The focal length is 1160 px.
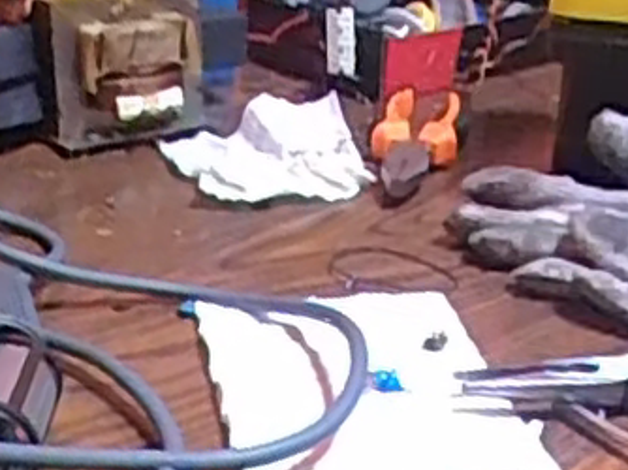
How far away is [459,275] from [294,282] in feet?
0.246

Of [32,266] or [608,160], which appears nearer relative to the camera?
[32,266]

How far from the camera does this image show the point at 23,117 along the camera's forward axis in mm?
601

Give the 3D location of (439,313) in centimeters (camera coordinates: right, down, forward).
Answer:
(5.0, 3.1, 47.5)

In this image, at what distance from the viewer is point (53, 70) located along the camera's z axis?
60.3 cm

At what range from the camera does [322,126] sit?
630mm

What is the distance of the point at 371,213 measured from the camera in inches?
22.36

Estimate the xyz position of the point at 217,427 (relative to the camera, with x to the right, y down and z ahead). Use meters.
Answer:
(-0.033, 0.065, 0.398)

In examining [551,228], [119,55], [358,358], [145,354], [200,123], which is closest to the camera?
[358,358]

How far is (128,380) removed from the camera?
1.323ft

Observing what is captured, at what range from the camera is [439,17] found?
2.548ft

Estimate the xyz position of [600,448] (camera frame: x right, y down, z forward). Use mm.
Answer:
(97, 72, 405)

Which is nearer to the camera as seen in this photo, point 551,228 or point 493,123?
point 551,228

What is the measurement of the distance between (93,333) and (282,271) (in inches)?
3.73

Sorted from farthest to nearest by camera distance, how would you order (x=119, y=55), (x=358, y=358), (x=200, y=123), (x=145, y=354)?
(x=200, y=123), (x=119, y=55), (x=145, y=354), (x=358, y=358)

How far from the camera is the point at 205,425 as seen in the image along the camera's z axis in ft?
1.318

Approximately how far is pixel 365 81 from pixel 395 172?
0.436ft

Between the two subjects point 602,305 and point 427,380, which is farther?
point 602,305

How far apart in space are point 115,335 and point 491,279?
0.551 feet

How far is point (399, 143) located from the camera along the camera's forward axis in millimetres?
618

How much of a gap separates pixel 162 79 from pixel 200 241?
0.401 feet

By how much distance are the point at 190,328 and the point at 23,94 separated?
20.9cm

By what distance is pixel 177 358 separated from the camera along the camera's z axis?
43.6cm
